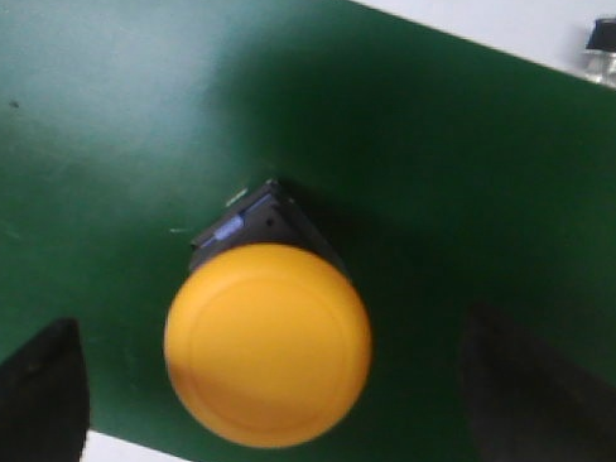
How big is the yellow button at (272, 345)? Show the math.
Real span ≈ 3.8 cm
Edges: (164, 345), (370, 345)
Span in pixels = 370 − 164 = 206 px
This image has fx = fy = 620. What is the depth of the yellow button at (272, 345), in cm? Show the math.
Depth = focal length × real span / span in pixels = 620 × 3.8 / 206 = 11.4 cm
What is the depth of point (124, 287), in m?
0.194
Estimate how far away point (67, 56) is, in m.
0.184
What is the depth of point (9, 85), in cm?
18.6
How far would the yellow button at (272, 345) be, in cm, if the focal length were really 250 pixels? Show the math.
Depth = focal length × real span / span in pixels = 250 × 3.8 / 206 = 4.6 cm
